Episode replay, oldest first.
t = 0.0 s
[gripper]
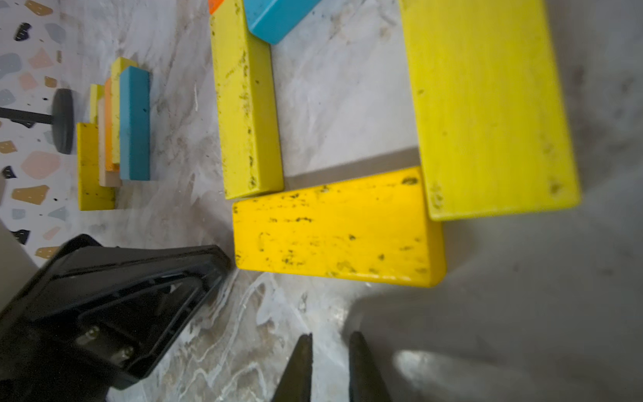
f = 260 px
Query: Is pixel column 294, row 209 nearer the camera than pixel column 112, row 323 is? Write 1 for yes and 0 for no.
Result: 1
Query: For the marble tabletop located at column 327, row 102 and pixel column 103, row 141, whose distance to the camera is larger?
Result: pixel column 103, row 141
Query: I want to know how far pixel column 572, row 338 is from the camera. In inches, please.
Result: 2.3
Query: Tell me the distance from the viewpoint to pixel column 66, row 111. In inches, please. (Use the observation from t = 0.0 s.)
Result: 18.9
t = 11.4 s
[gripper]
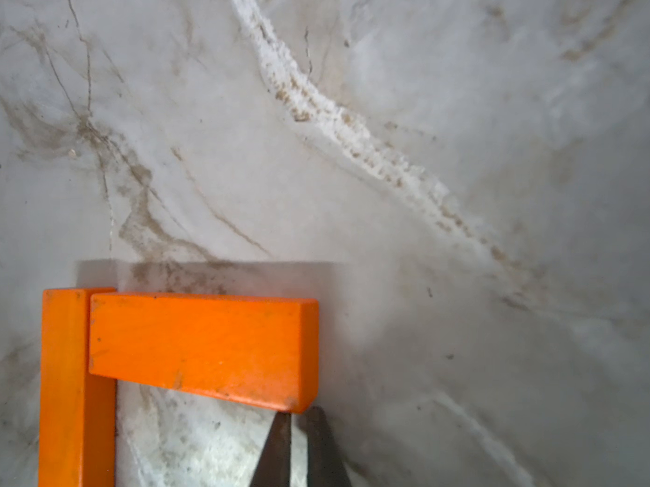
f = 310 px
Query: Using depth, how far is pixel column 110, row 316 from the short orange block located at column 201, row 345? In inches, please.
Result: 1.7
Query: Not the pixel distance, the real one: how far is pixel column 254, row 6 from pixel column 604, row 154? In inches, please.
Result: 4.6
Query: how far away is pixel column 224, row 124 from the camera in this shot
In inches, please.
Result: 4.6
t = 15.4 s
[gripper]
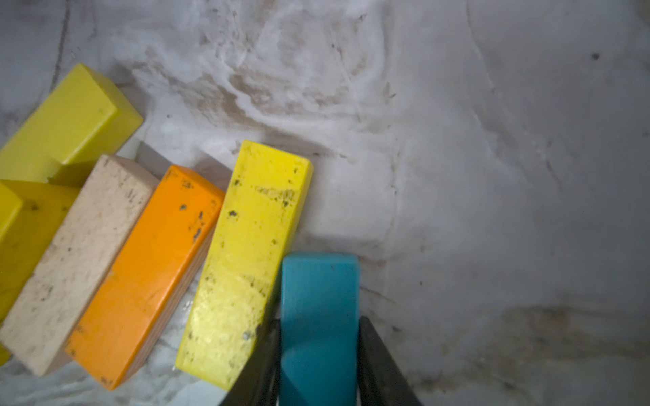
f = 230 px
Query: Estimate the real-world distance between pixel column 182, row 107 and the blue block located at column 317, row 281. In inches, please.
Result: 4.0
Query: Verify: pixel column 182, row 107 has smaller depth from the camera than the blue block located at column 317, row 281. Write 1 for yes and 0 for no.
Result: 0
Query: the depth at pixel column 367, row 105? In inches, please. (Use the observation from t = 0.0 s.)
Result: 3.6
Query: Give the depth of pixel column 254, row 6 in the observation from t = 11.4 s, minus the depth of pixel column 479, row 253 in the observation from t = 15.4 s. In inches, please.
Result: 0.8
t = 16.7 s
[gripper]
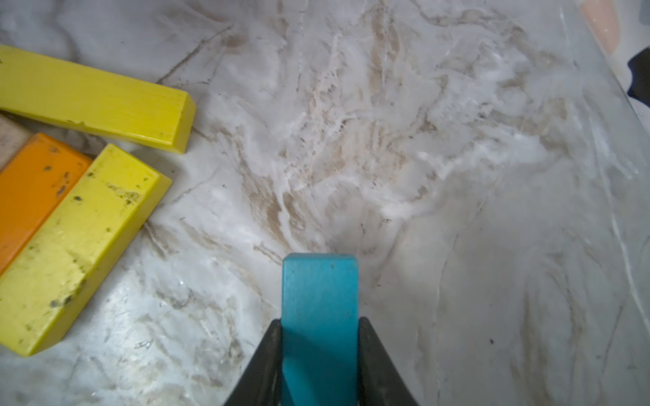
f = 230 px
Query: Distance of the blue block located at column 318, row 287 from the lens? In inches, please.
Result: 3.3
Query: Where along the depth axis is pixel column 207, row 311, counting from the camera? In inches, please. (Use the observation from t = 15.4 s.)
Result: 3.5
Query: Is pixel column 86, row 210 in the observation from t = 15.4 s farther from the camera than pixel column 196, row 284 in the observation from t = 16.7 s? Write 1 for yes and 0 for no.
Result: 0
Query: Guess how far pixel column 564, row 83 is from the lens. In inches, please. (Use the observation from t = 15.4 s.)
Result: 3.7
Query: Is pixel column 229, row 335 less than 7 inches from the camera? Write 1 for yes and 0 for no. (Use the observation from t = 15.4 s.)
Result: 1
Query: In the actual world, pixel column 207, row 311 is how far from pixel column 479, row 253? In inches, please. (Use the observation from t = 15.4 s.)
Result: 4.4
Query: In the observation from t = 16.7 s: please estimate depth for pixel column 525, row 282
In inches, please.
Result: 6.1
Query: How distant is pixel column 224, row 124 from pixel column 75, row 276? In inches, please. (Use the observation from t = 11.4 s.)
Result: 3.9
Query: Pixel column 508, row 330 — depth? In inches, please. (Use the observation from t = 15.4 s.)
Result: 3.6
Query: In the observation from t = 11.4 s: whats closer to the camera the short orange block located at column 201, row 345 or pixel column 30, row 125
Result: short orange block located at column 201, row 345
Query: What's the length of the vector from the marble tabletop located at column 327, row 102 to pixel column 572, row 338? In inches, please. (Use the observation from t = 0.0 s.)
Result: 3.9
